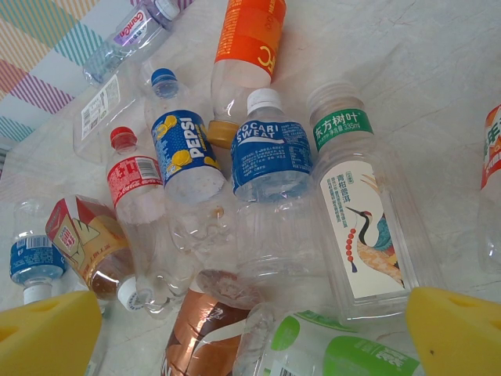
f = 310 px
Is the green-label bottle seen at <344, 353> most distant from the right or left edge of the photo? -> left
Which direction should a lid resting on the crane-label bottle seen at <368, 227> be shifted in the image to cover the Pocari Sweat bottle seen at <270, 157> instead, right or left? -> left
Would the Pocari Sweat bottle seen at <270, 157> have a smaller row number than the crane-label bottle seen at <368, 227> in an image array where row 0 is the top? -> yes
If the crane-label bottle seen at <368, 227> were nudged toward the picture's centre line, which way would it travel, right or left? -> left
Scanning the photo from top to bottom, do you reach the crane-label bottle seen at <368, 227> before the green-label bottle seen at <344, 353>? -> yes
